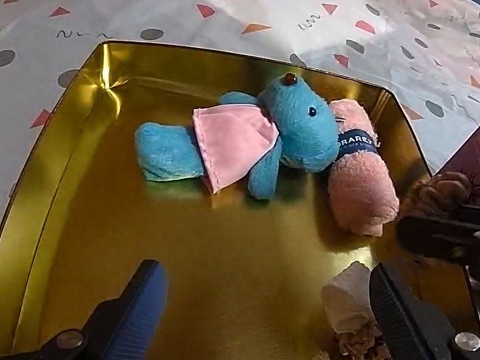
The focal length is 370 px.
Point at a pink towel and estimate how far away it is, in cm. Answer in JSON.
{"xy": [364, 201], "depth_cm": 25.8}
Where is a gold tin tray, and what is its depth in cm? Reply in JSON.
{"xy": [244, 353], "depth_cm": 19.6}
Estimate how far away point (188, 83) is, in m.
0.33
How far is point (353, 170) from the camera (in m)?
0.27
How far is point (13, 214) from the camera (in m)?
0.17
